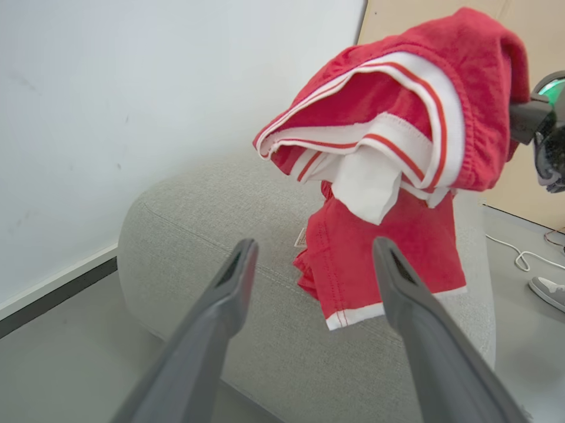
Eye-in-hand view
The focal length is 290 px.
[request] What's the distance from my viewpoint to the jersey at 401,118?
(1) 135mm (2) 66mm
[reply] (1) 135mm
[request] Please tell me the depth of the surface at 438,370 as seen from the camera.
(1) 313mm (2) 101mm (3) 57mm (4) 178mm
[reply] (3) 57mm
[request] Which is more close to camera, the surface at 426,362 or the surface at 279,68?
(1) the surface at 426,362 (2) the surface at 279,68
[reply] (1) the surface at 426,362
